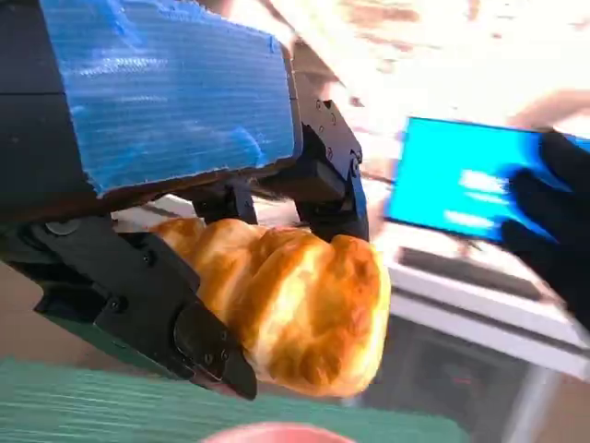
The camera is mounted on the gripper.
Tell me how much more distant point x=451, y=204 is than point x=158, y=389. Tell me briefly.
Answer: By about 76.2cm.
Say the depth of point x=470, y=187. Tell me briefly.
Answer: 115.7cm from the camera.
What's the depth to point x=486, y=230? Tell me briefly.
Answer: Close to 114.7cm.
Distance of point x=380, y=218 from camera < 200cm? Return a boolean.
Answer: True
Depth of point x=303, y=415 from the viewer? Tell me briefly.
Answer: Depth: 43.5cm.
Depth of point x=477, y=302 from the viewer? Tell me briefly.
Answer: Point x=477, y=302 sits about 100.9cm away.
